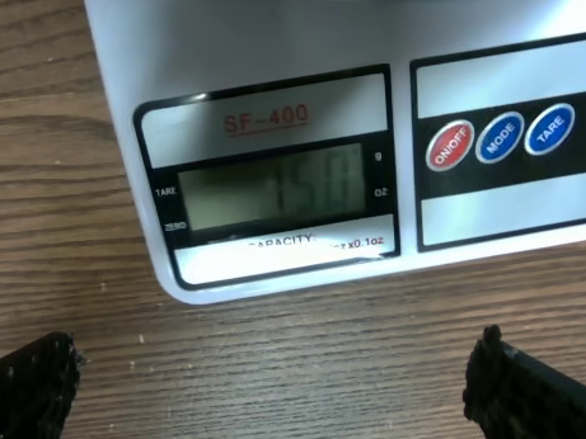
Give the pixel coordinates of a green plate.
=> no green plate visible
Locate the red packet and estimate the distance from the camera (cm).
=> no red packet in this image
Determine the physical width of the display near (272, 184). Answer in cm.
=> 1.8 centimetres
